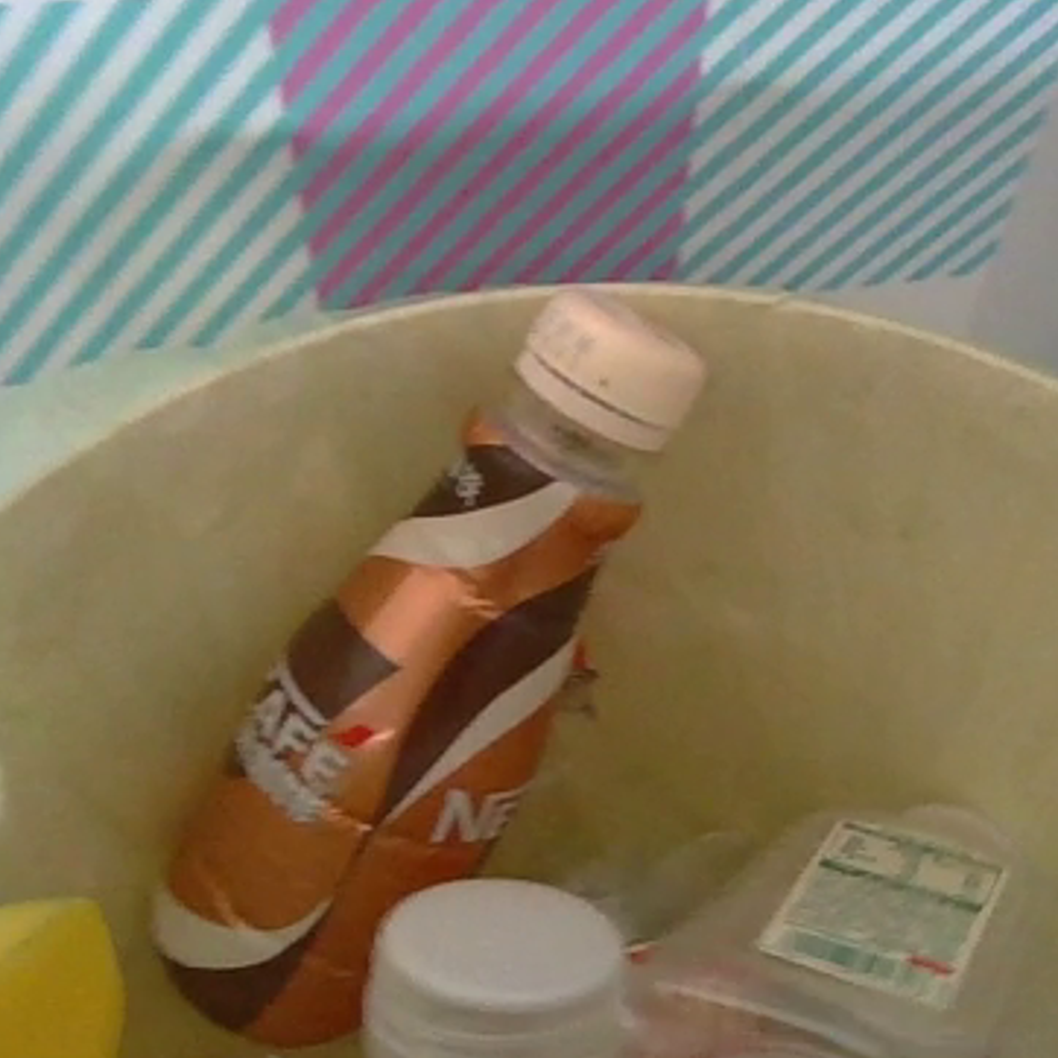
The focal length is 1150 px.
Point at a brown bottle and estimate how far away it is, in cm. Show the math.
Pixel: (401, 737)
Edge pixels: (224, 1025), (644, 316)
Span in pixels = sqrt((644 - 224)^2 + (1025 - 316)^2) = 824 px
True span: about 16.2 cm
Depth = focal length * true span / span in pixels = 1150 * 16.2 / 824 = 22.6 cm
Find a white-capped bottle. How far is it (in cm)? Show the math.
Pixel: (495, 1030)
Edge pixels: (363, 1047), (623, 1052)
Span in pixels = sqrt((623 - 363)^2 + (1052 - 1047)^2) = 260 px
True span: about 3.9 cm
Depth = focal length * true span / span in pixels = 1150 * 3.9 / 260 = 17.2 cm
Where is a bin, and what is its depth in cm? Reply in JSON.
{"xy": [1001, 577], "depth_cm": 24.3}
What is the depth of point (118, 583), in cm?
19.3
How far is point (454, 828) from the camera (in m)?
0.22
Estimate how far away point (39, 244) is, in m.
0.24
